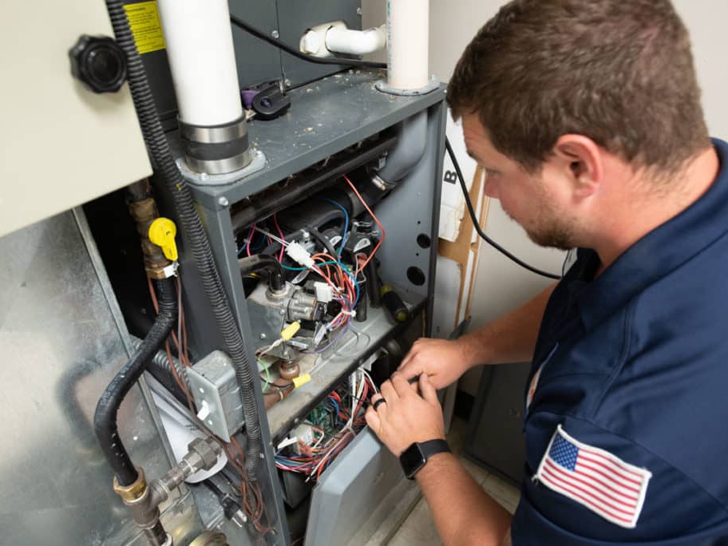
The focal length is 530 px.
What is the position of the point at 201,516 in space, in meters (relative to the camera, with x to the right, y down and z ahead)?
(-0.34, 0.50, 1.10)

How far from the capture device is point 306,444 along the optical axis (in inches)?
42.6

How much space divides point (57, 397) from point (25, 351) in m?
0.09

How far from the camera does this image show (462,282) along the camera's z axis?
1468 millimetres

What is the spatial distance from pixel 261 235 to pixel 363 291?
0.28 m

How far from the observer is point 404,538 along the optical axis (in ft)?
4.84

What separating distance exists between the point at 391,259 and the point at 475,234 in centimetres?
27

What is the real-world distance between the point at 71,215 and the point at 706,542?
852mm

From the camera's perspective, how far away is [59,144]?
1.58ft

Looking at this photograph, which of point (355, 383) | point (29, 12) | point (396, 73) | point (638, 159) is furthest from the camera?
point (355, 383)

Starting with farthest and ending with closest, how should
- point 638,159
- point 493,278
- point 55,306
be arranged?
point 493,278, point 55,306, point 638,159

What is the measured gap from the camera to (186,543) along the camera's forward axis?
106cm

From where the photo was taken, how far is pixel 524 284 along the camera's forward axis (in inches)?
53.7

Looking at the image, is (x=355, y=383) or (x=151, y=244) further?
(x=355, y=383)

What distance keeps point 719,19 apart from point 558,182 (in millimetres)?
530

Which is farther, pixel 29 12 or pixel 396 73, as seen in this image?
pixel 396 73

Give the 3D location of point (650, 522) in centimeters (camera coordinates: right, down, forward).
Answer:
(32, 28, 58)

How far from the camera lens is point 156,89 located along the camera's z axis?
701mm

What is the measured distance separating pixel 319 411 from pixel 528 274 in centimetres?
63

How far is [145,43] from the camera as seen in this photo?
0.67 m

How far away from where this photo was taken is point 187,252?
27.7 inches

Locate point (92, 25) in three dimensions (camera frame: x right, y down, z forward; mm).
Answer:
(-238, -217, 468)

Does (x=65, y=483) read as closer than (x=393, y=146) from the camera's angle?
Yes
